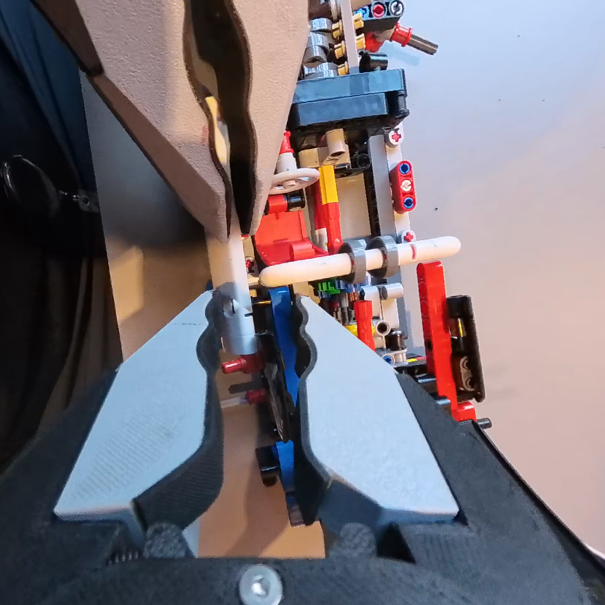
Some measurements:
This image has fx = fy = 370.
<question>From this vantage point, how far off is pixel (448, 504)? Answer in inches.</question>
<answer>Depth: 2.6 inches.</answer>
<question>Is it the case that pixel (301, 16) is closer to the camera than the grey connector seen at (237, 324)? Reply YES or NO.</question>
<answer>YES.</answer>
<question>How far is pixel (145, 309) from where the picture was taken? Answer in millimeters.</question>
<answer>Approximately 181 millimeters.</answer>
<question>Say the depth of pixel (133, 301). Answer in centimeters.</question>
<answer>Maybe 18.0 centimeters.</answer>
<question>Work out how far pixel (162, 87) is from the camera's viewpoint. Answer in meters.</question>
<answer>The camera is 0.095 meters from pixel (162, 87).</answer>
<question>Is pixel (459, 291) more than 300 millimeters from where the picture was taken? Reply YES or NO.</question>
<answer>NO.</answer>
